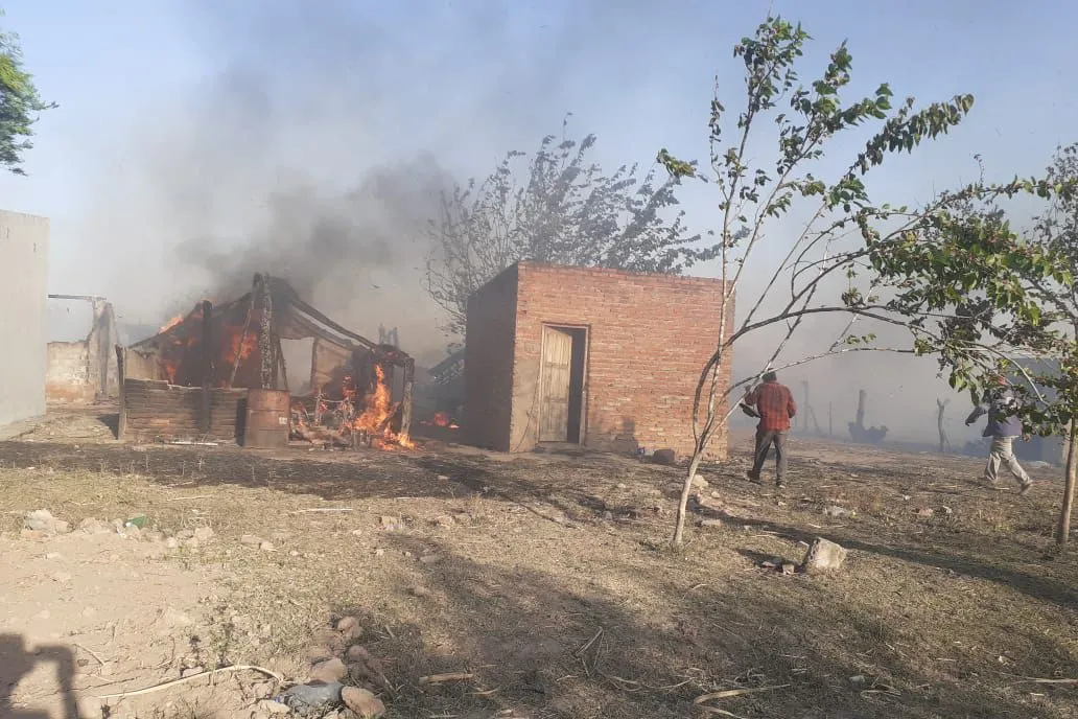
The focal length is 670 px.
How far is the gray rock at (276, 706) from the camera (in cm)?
319.9
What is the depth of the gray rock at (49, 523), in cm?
548.4
